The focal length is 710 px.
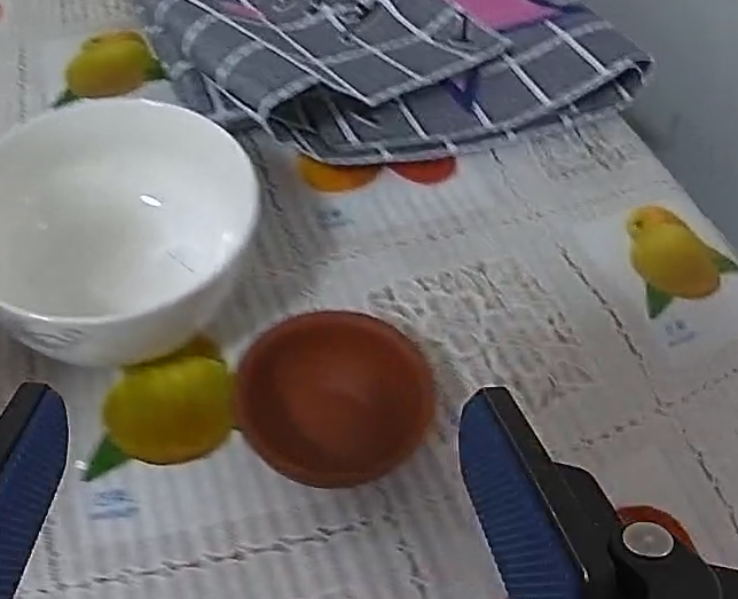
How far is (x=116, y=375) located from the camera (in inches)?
10.70

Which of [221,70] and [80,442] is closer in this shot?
[80,442]

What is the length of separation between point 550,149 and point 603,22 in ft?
0.315

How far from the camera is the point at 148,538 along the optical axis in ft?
0.759

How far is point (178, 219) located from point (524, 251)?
0.161 meters

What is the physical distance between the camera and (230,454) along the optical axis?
0.258 metres

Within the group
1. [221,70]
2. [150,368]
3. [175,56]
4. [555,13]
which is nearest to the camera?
[150,368]

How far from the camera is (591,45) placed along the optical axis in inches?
15.00

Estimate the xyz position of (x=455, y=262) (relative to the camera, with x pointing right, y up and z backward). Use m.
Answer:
(0.040, 0.016, -0.324)

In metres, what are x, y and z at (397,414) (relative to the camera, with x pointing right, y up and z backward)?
(0.011, -0.041, -0.254)

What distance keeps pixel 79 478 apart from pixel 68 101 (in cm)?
24.2

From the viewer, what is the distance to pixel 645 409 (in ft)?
0.919

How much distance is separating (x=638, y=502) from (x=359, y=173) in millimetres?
208

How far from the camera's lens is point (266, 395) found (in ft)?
0.825

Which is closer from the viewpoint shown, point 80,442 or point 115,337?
point 115,337

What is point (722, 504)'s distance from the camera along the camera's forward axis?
0.835ft

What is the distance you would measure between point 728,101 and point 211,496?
448 mm

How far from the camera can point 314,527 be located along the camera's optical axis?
0.799ft

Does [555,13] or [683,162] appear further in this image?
[683,162]

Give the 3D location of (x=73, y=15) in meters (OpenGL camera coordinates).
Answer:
(-0.207, 0.200, -0.440)

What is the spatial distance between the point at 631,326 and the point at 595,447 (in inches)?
2.50

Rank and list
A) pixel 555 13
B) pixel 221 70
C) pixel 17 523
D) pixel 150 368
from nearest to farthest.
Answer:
pixel 17 523
pixel 150 368
pixel 221 70
pixel 555 13

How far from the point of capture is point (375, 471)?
229 mm
